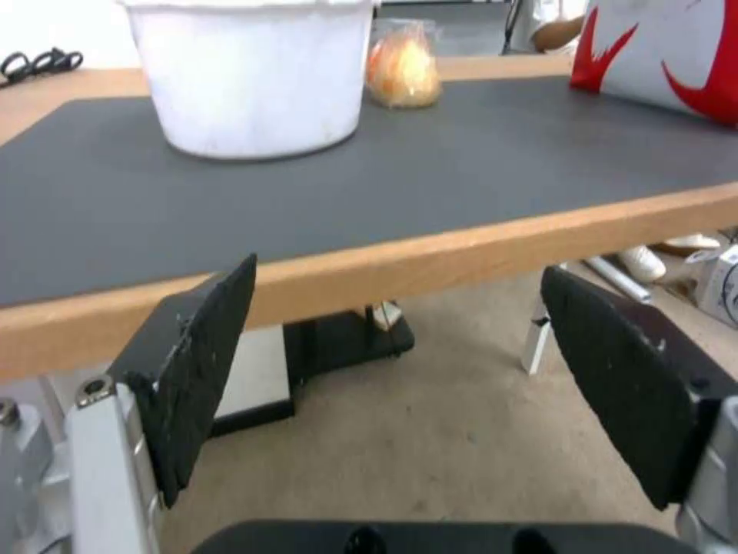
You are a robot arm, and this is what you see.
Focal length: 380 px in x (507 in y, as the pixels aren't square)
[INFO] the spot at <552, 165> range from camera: 0.326 metres
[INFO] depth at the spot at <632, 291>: 1.541 metres
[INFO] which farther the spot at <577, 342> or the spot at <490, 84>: the spot at <490, 84>
